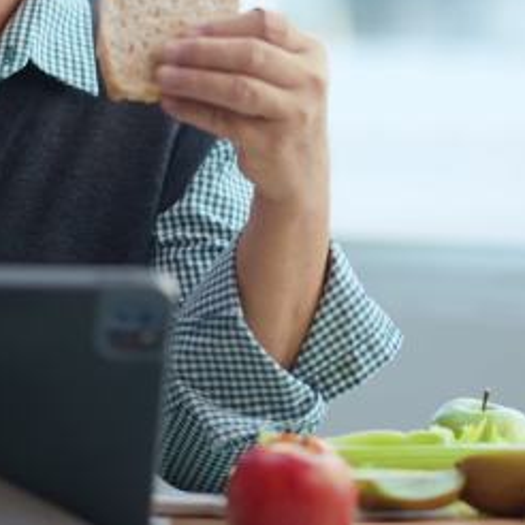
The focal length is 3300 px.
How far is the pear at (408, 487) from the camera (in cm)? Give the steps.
Opposite edges: (356, 486), (462, 486)
True span: about 6.2 cm
Span in pixels = 462 - 356 = 106 px
Distance = focal length * true span / span in pixels = 3300 * 6.2 / 106 = 193.0 cm
